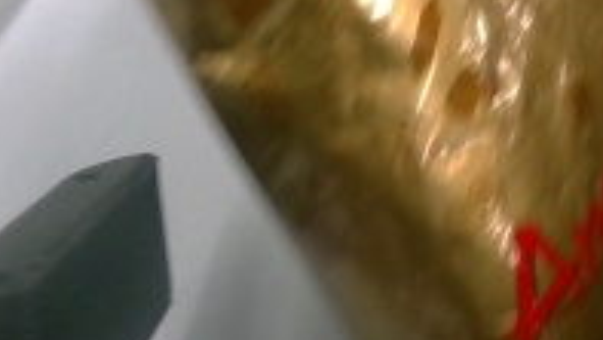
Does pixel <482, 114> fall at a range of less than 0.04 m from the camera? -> nope
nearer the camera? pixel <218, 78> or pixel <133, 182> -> pixel <218, 78>
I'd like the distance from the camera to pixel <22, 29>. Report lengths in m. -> about 0.152 m
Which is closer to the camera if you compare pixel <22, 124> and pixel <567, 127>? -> pixel <567, 127>
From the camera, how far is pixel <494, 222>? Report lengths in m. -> about 0.068 m
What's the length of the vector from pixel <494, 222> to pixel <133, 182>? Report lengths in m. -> about 0.050 m
